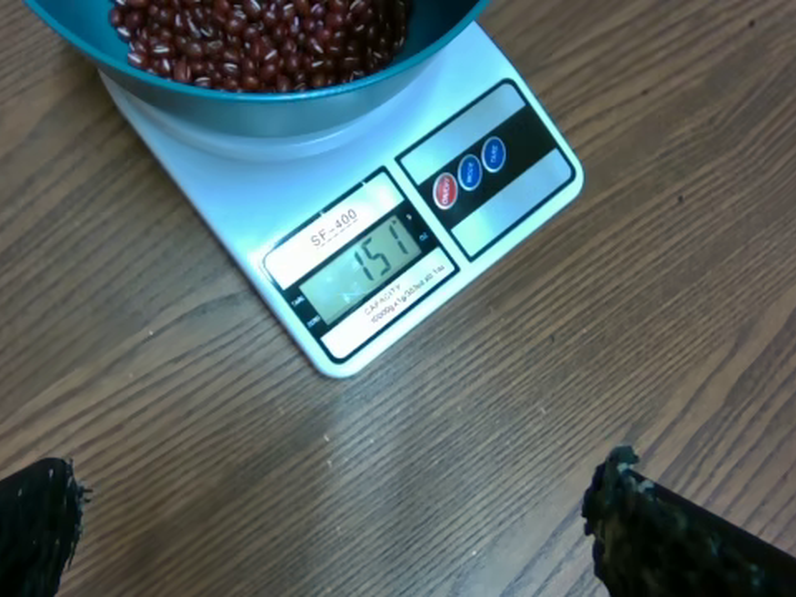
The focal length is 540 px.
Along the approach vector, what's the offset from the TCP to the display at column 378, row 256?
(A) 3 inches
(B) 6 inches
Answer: B
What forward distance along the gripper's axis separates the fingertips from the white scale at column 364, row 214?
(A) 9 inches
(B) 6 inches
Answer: B
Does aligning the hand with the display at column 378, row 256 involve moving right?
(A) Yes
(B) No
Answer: A
